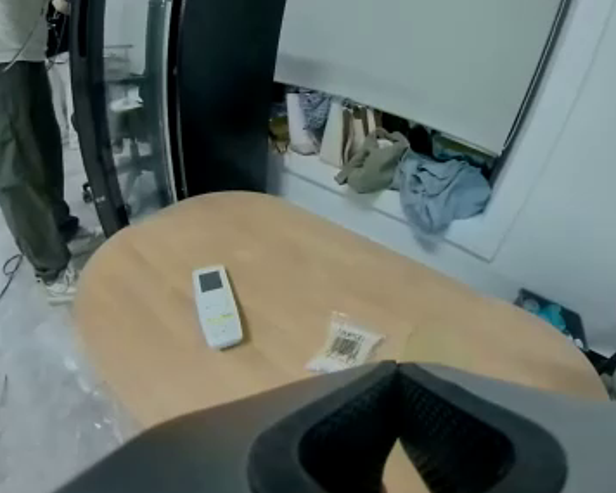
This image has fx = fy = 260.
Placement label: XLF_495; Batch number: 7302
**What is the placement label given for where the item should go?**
The placement label is XLF_495.

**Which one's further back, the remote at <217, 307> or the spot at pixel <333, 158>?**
the spot at pixel <333, 158>

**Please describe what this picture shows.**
A gripper is positioned over a light wooden table holding a white remote control and a small packet with dark markings, while a person stands at the left and bags and fabric items rest in a wall recess behind.

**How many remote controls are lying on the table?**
One remote control

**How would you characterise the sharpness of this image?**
Somewhat soft and slightly blurry

